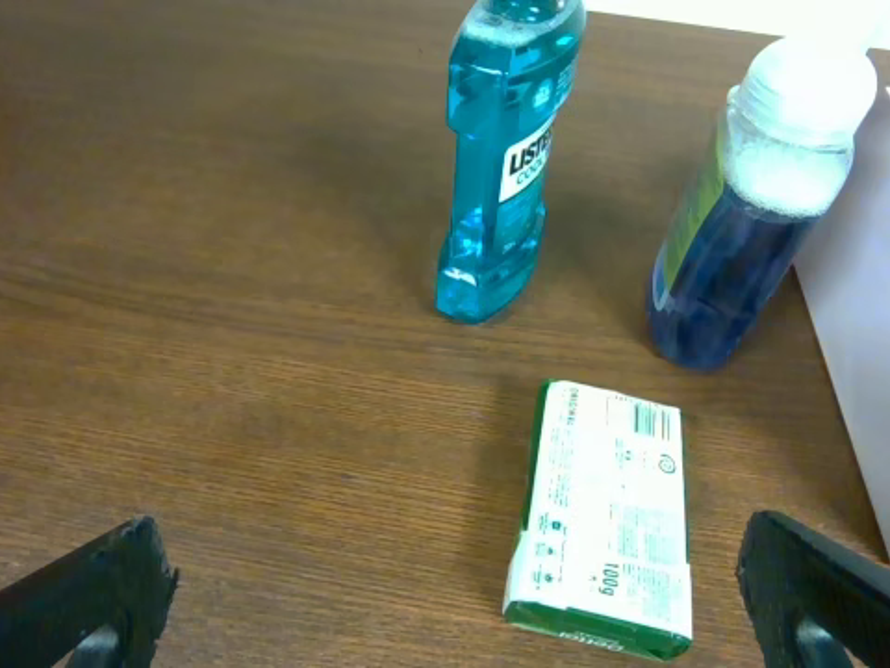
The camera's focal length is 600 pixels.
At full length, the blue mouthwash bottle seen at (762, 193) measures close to 0.136 metres.
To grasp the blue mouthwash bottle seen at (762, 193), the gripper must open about 0.046 metres.
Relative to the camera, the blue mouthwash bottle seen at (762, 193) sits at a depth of 0.212 metres.
